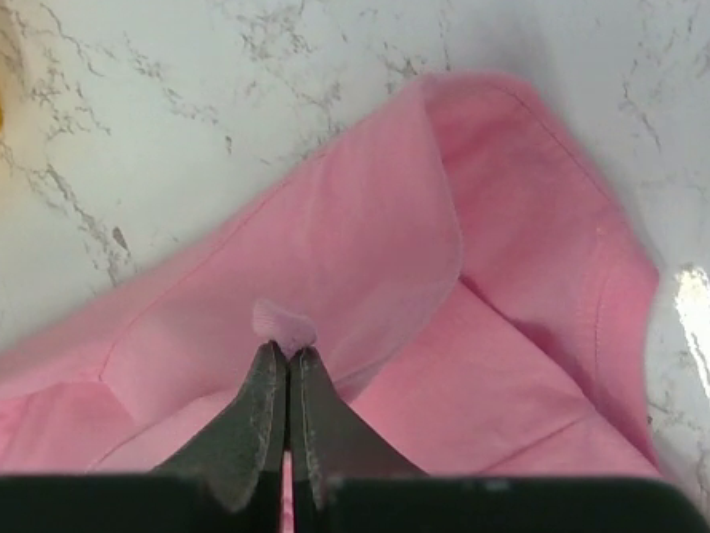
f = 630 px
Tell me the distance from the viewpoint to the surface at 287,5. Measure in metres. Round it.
0.30 m

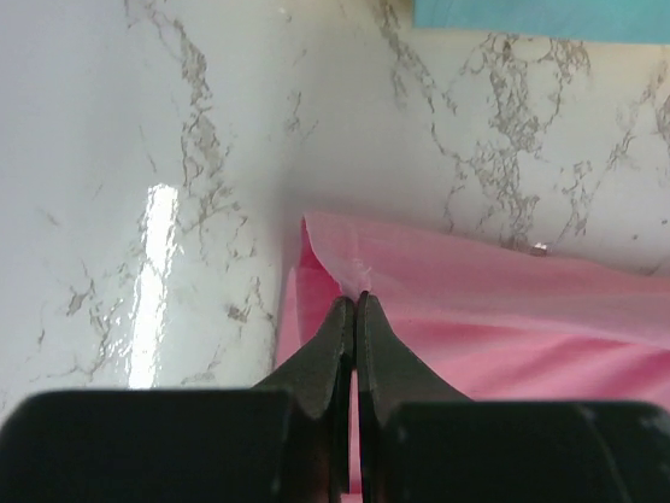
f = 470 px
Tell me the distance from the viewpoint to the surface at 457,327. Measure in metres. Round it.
0.25 m

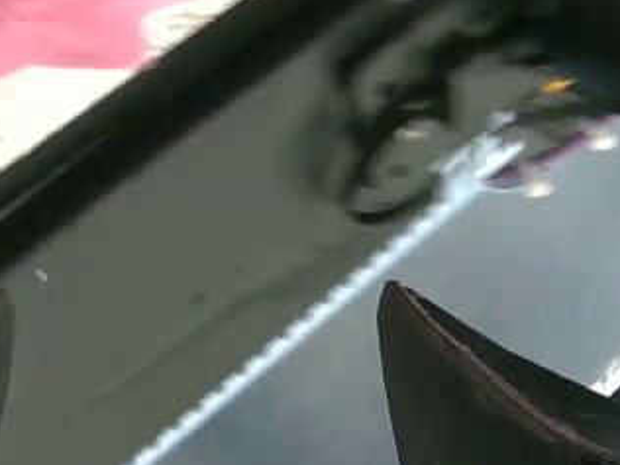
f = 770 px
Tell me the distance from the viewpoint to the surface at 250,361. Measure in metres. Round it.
0.30 m

